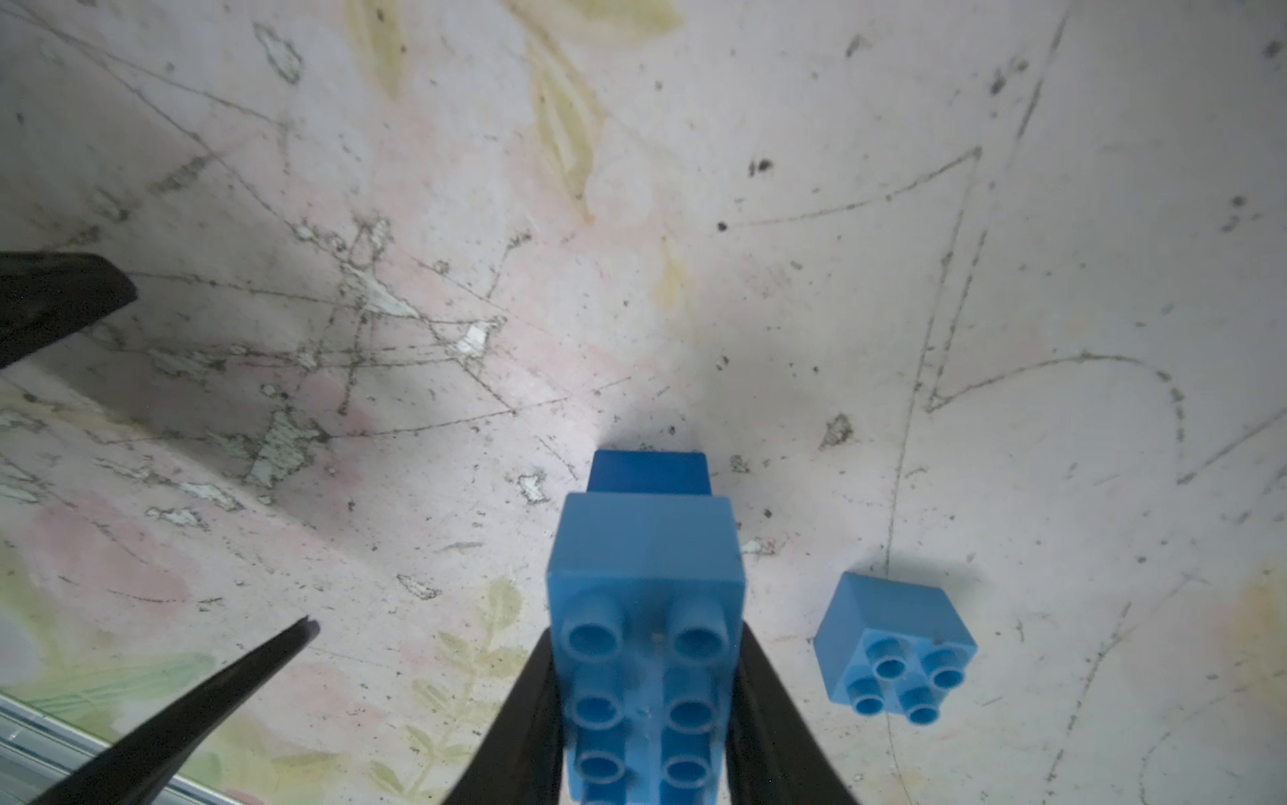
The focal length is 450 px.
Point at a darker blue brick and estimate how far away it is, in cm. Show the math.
Location: (647, 473)
Opposite edges: (591, 470), (708, 474)
Span in the image = √((708 − 591)² + (474 − 470)²) = 117 px
Actual span ≈ 3.1 cm
Distance = focal length × actual span / span in the image = 450 × 3.1 / 117 = 11.9 cm
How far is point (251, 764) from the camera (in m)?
0.22
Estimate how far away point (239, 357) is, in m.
0.13
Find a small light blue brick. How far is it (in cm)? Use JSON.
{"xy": [894, 640], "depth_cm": 12.8}
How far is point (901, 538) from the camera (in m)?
0.14
